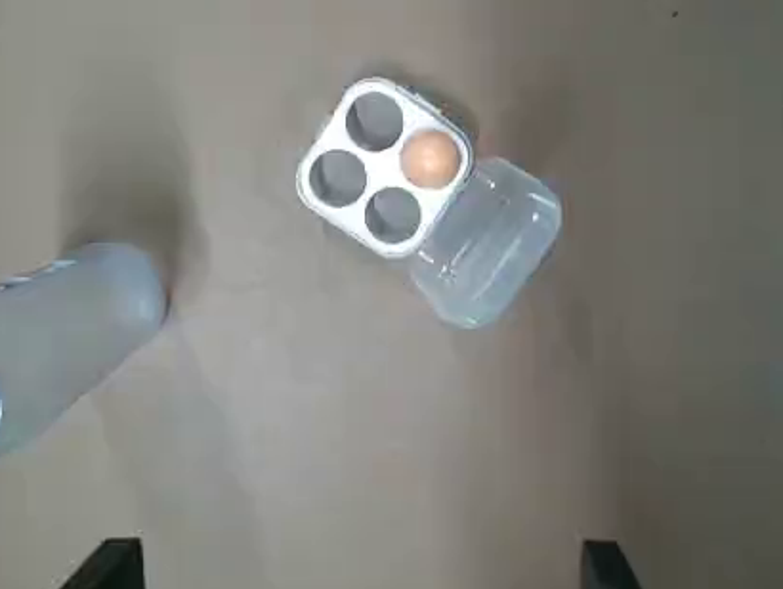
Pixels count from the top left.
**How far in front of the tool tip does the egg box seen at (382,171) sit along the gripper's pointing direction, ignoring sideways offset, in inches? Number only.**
14.8

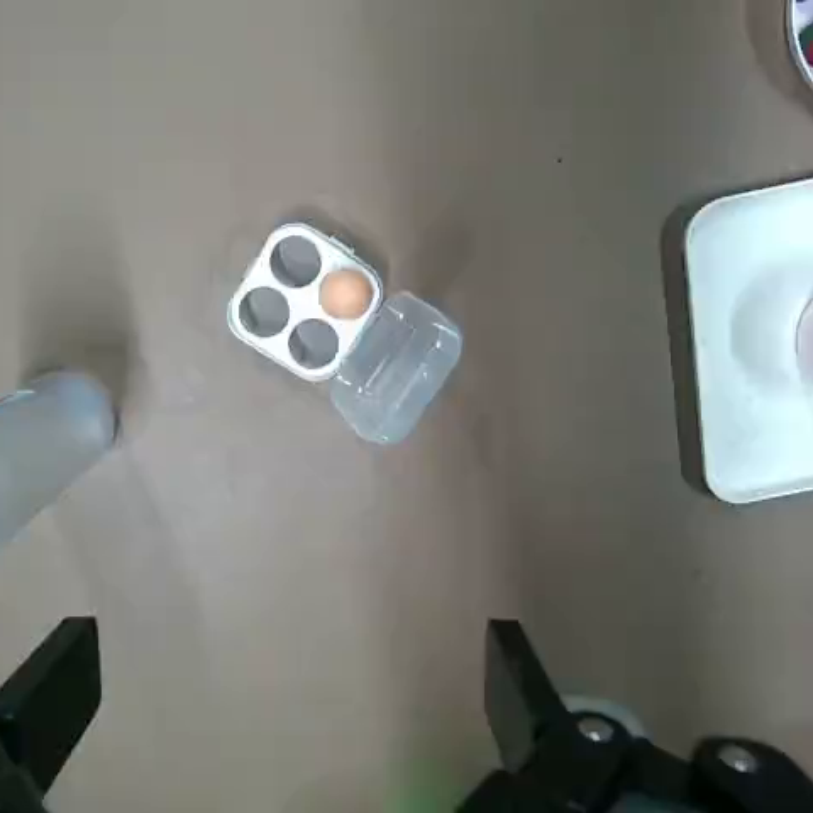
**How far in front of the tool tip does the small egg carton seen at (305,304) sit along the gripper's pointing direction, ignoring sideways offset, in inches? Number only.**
14.8

